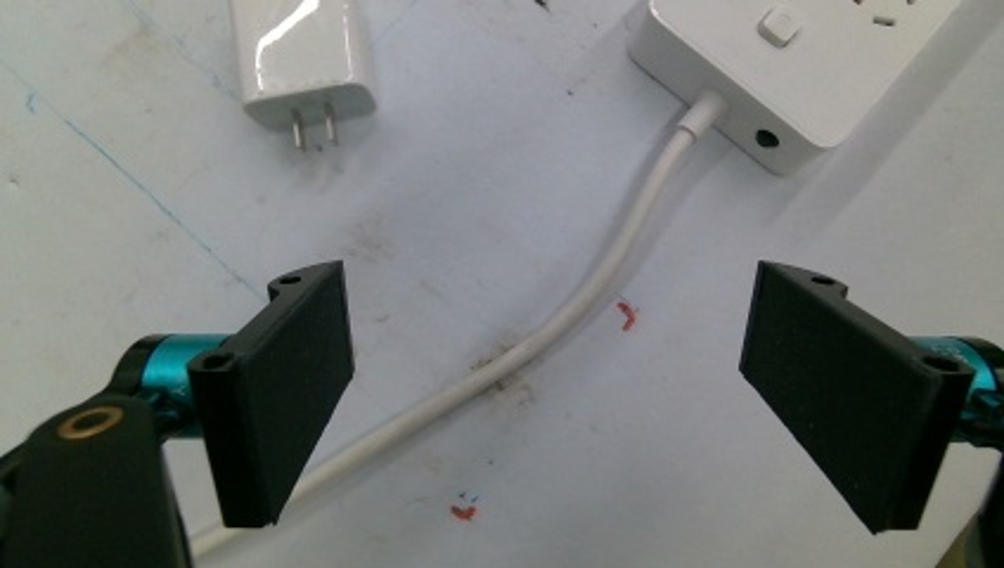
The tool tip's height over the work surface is 8.7 cm.
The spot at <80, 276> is 0.0 cm above the work surface.
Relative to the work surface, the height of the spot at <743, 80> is 2.9 cm.
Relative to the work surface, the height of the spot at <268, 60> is 2.6 cm.
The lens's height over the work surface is 20.1 cm.
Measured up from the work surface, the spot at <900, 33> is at 2.8 cm.
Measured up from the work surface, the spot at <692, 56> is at 2.6 cm.
